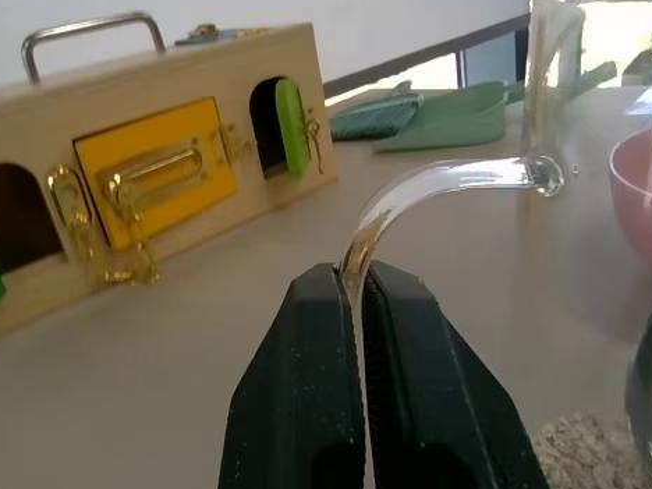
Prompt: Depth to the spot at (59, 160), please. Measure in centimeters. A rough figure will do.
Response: About 31 centimeters.

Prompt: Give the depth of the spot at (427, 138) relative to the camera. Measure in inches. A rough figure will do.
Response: About 20 inches.

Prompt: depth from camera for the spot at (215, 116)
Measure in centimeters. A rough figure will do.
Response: About 38 centimeters.

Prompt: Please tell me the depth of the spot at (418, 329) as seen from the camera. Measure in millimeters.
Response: About 74 millimeters.

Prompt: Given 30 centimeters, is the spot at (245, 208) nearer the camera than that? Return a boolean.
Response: False

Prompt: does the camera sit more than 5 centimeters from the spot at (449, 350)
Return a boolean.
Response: True

